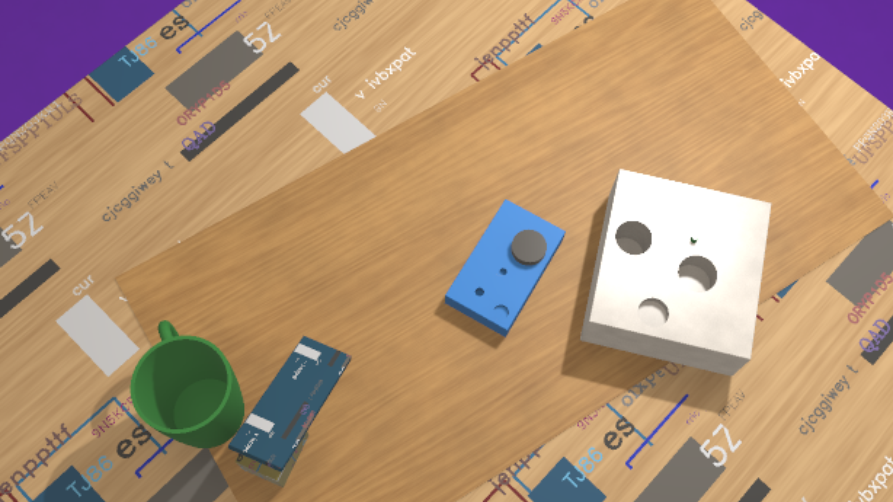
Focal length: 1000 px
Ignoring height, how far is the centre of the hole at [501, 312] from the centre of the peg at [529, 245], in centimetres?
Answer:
6.9 cm
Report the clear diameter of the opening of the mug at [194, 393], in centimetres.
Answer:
7.5 cm
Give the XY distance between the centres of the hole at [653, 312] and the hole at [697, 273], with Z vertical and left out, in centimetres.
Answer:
5.8 cm
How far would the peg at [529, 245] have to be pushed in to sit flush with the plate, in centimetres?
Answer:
0.9 cm
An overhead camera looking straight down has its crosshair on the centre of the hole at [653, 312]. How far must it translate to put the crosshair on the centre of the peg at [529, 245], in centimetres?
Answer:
13.2 cm
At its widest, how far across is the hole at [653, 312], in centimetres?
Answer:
2.8 cm
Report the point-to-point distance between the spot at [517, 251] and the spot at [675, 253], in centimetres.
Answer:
14.8 cm
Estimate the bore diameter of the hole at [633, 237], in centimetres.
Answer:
3.5 cm
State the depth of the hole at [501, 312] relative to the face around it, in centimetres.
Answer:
0.4 cm
